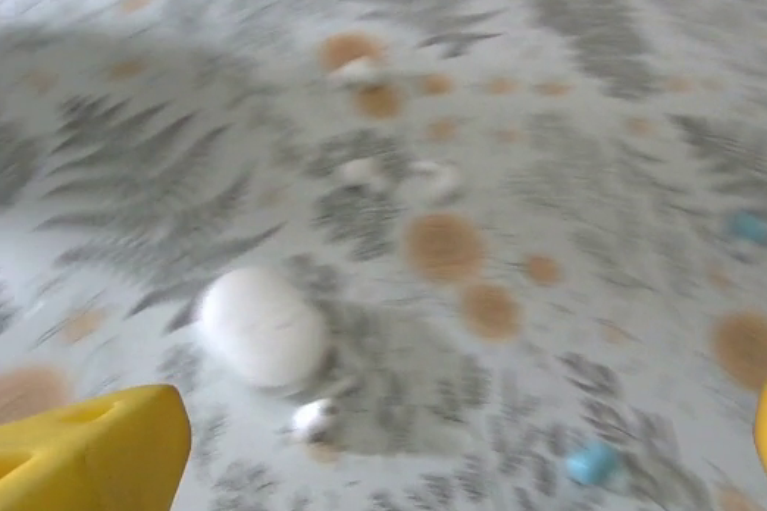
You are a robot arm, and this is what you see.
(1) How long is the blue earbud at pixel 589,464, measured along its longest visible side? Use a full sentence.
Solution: Physically, the blue earbud at pixel 589,464 is about 0.026 m in length.
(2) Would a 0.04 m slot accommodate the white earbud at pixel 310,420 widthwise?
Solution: Yep
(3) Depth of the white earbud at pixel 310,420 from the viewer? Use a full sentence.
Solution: Seen from the camera, the white earbud at pixel 310,420 lies at a depth of 0.236 m.
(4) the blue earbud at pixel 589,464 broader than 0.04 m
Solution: Nope
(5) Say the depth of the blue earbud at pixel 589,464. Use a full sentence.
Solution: In camera coordinates, the blue earbud at pixel 589,464 has a depth of 0.245 m.
